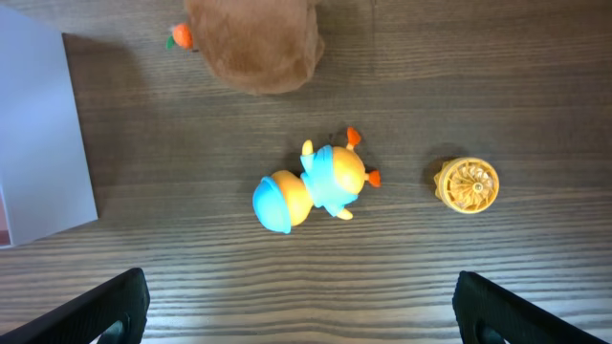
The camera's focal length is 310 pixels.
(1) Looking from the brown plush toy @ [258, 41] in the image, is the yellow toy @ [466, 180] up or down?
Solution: down
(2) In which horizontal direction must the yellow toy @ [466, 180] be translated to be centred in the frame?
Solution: left
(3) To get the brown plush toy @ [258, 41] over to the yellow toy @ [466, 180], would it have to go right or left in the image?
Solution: right
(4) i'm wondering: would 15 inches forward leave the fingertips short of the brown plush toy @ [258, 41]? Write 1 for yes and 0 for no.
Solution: 0
